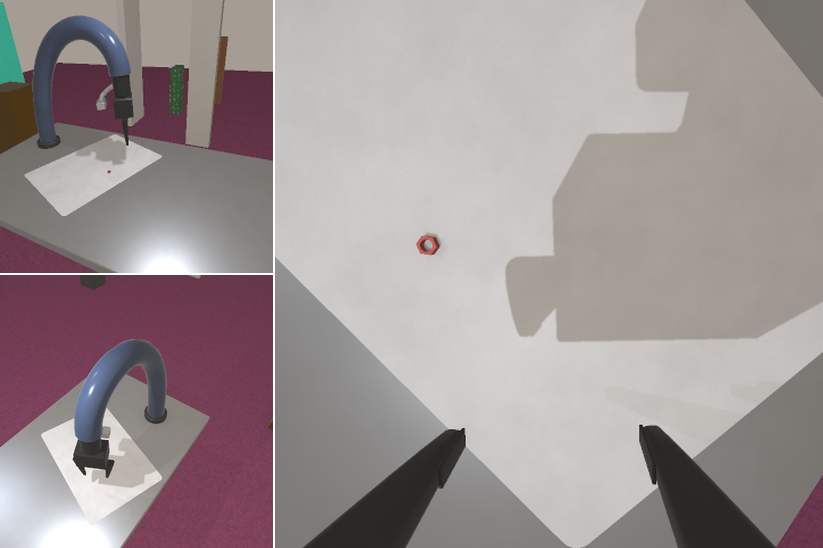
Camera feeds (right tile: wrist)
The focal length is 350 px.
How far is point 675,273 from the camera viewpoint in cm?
18.8

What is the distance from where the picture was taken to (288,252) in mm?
206

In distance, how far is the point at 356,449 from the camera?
21.7cm

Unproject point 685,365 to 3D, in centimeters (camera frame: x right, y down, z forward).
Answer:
(7.8, 5.2, 19.3)

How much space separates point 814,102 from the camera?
17.2 centimetres

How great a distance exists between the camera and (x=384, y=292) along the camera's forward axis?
8.03 inches

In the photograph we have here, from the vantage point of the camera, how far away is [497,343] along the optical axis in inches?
7.94

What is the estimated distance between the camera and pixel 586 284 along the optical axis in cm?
19.3

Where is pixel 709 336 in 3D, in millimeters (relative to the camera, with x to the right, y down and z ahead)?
(91, 35, 190)

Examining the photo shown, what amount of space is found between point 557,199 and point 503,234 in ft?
0.114

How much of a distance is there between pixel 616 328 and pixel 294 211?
18.6cm

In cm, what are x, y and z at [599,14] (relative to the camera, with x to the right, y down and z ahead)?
(2.7, -13.1, 17.7)

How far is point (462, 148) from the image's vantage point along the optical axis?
191 mm

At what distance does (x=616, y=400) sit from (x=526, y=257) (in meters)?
0.096

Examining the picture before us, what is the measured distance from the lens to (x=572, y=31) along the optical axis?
0.589 ft
